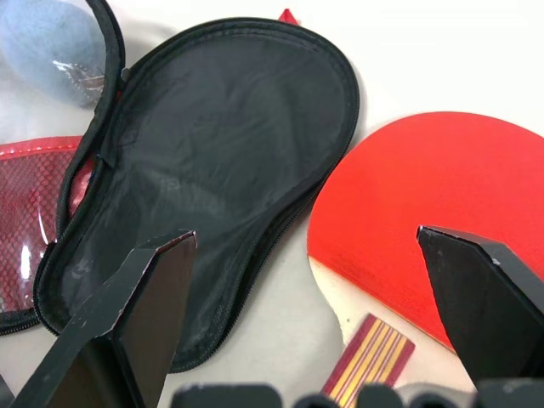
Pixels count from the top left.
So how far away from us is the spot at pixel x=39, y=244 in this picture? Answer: about 21.6cm
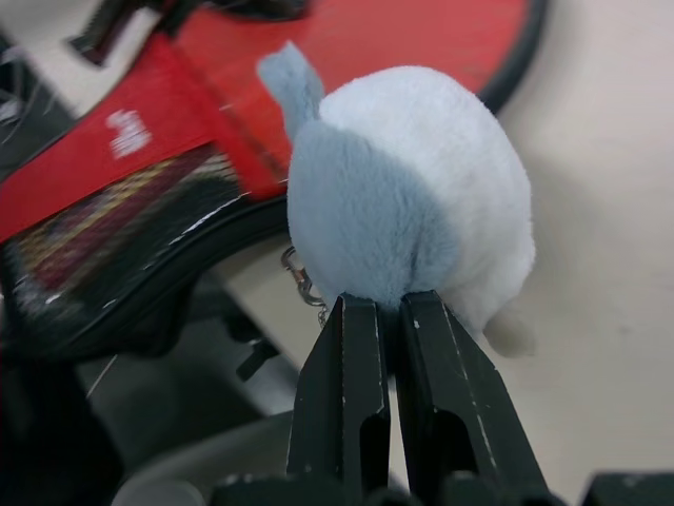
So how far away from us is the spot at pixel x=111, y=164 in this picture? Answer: about 20.7cm
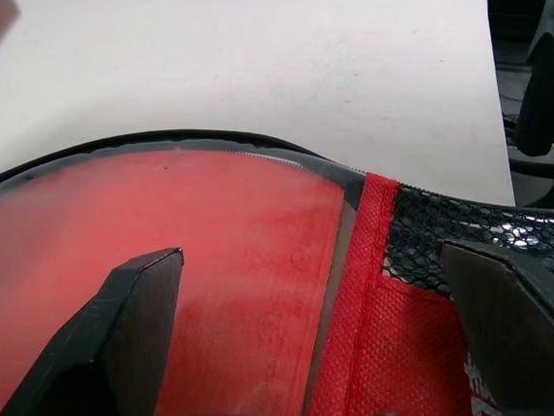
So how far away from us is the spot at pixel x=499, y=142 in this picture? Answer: about 20.4cm
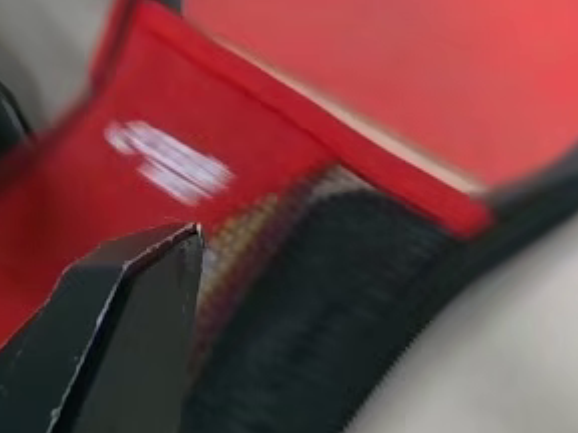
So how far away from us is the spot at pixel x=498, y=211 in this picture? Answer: about 22.9cm
